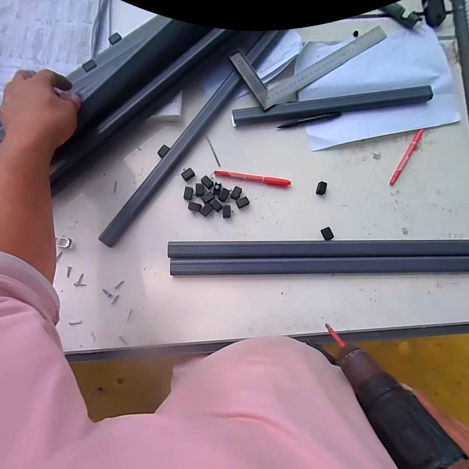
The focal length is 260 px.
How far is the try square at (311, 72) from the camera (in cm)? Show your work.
Edge pixels: (231, 62), (385, 35)
Real size across the view: about 29.4 cm
Apparent size = sqrt((385 - 231)^2 + (62 - 35)^2) = 156 px
Depth = focal length * real size / apparent size = 260 * 29.4 / 156 = 49.0 cm
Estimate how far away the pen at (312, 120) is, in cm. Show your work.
Edge pixels: (276, 127), (341, 114)
Real size across the view: about 12.3 cm
Apparent size = sqrt((341 - 276)^2 + (127 - 114)^2) = 66 px
Depth = focal length * real size / apparent size = 260 * 12.3 / 66 = 48.5 cm
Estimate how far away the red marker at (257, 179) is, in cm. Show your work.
Edge pixels: (214, 174), (291, 184)
Real size across the view: about 14.1 cm
Apparent size = sqrt((291 - 214)^2 + (184 - 174)^2) = 78 px
Depth = focal length * real size / apparent size = 260 * 14.1 / 78 = 47.0 cm
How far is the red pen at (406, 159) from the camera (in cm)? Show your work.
Edge pixels: (422, 129), (390, 186)
Real size across the view: about 12.1 cm
Apparent size = sqrt((422 - 390)^2 + (186 - 129)^2) = 65 px
Depth = focal length * real size / apparent size = 260 * 12.1 / 65 = 48.4 cm
